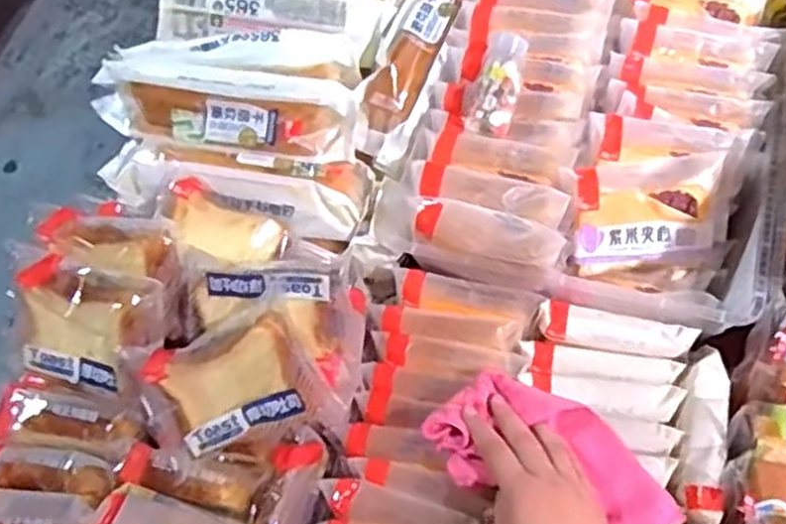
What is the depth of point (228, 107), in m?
0.69
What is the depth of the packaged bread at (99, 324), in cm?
61.4
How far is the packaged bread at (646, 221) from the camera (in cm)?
64.4
